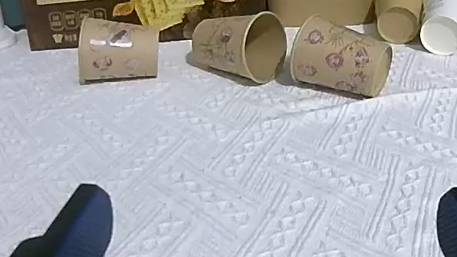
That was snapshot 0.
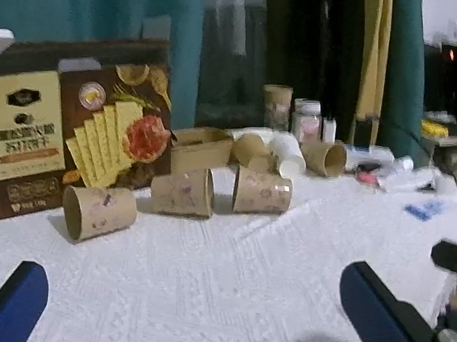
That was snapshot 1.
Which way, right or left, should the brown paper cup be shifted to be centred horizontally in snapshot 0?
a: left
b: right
a

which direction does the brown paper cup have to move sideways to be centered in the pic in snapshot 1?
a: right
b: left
a

